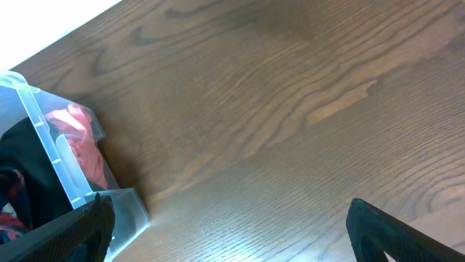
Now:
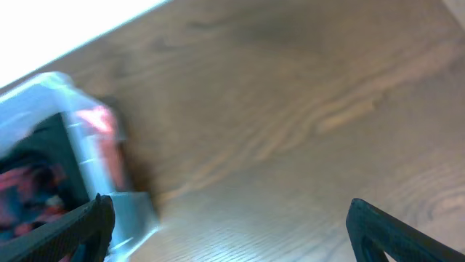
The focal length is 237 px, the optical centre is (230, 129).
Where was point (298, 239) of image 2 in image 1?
[291, 236]
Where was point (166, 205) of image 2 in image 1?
[155, 206]
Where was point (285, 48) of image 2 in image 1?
[272, 34]
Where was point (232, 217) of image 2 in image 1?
[223, 217]
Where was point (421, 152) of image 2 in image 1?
[418, 141]
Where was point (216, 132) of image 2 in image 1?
[201, 129]
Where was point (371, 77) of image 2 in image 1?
[365, 62]
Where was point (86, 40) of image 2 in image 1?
[59, 35]
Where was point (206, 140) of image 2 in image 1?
[192, 138]
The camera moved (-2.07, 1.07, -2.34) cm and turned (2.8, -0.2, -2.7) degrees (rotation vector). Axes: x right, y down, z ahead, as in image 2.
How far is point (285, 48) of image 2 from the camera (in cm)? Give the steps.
Match in image 1: (272, 34)
Lens distortion: small
Without the rotation = (272, 34) rotated by (-2.8, 0.2, 2.7) degrees = (276, 49)
Parallax in x = 276 − 285 = -9 px, too small to triangulate
Depth by eye ≈ 40.5 cm
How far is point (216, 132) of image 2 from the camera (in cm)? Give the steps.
Match in image 1: (201, 129)
Lens distortion: small
Without the rotation = (201, 129) rotated by (-2.8, 0.2, 2.7) degrees = (202, 139)
Parallax in x = 202 − 216 = -14 px
Pixels from centre = 202 − 230 = -28 px
Depth = (focal length × move right − pixels from centre × move ahead) / parallax = (237 × (-2.07) − (-28) × (-2.34)) / (-14) = (-490.59 − 65.52) / (-14) = -556.11 / (-14) = 39.7 cm
